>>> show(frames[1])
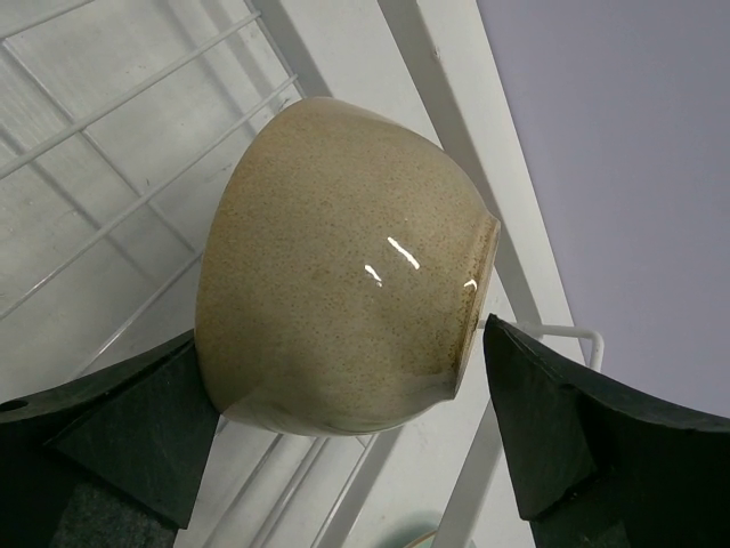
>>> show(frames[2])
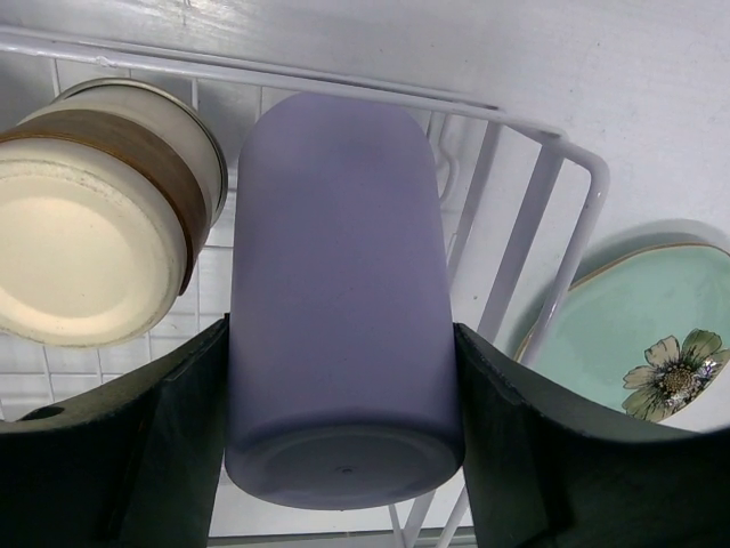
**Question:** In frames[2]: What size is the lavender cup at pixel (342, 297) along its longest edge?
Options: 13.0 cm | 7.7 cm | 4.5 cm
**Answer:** 13.0 cm

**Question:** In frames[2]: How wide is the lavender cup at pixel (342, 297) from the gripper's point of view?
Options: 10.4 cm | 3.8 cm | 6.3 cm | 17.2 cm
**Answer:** 6.3 cm

